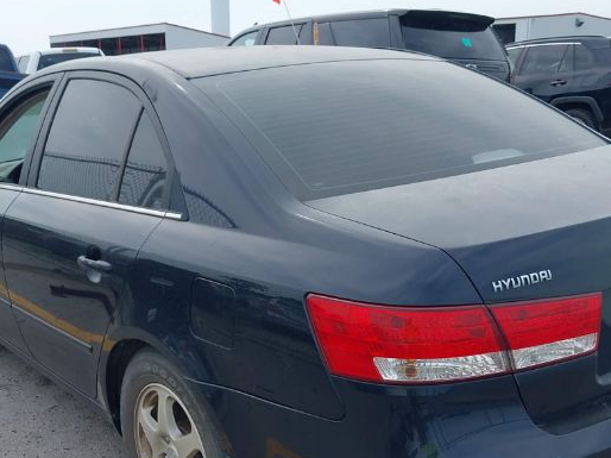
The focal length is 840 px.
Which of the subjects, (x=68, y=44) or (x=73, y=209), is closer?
(x=73, y=209)

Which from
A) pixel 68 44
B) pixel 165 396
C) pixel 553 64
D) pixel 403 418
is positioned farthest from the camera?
pixel 68 44

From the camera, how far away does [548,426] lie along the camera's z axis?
6.70 ft

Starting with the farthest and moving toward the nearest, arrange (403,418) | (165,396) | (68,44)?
(68,44) > (165,396) > (403,418)

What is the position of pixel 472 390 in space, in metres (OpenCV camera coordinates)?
(0.39, 0.38, 1.97)

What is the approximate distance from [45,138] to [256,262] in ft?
5.49

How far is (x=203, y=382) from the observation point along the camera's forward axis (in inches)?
93.6

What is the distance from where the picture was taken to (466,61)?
9345mm

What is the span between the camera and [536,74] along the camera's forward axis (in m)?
12.3

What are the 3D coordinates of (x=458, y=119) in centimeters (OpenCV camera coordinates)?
(55, -39, 305)

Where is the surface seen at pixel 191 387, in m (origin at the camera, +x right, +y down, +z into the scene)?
(-0.33, 0.46, 2.43)

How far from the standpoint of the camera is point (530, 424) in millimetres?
2012

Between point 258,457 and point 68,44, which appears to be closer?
point 258,457

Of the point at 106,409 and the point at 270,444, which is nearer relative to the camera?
the point at 270,444

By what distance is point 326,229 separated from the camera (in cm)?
220

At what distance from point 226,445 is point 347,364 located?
0.56m

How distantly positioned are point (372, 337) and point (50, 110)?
7.09 feet

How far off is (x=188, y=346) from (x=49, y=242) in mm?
1058

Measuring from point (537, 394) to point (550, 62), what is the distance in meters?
11.0

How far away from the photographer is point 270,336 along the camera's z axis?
2.17 m

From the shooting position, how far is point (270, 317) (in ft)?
7.13

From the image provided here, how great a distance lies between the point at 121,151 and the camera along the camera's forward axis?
9.92ft

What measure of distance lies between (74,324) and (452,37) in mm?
7174
